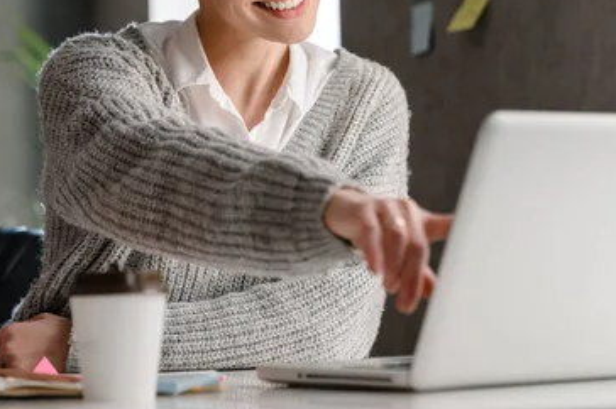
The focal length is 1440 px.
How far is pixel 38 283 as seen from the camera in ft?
5.59

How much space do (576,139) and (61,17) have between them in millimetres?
3392

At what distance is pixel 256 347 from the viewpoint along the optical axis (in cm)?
156

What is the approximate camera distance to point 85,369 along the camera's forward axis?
1004mm

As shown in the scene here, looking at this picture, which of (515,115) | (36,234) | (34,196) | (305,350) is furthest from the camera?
(34,196)

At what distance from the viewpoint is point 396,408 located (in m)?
0.85

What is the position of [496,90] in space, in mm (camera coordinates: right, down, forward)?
(362, -219, 2752)

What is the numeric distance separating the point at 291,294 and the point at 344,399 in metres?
0.65

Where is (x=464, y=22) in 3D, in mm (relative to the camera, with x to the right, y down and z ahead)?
(306, -356, 2810)

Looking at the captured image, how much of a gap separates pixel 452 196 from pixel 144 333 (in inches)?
76.6

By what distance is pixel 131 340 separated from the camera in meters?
0.99

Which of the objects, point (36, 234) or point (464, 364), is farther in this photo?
point (36, 234)

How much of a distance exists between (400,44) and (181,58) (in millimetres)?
1422

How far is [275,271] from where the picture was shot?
3.69 feet

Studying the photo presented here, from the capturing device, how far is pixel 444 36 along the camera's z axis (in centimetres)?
292

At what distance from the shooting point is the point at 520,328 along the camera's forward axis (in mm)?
1003

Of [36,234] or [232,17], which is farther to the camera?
[36,234]

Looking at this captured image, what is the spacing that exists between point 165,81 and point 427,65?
54.5 inches

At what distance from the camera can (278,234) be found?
3.57 feet

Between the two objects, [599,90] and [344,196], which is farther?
[599,90]

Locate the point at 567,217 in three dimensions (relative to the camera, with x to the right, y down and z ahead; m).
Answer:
(0.17, 0.01, 0.96)

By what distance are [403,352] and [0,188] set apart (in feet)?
4.76

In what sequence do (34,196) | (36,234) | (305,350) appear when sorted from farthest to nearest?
1. (34,196)
2. (36,234)
3. (305,350)
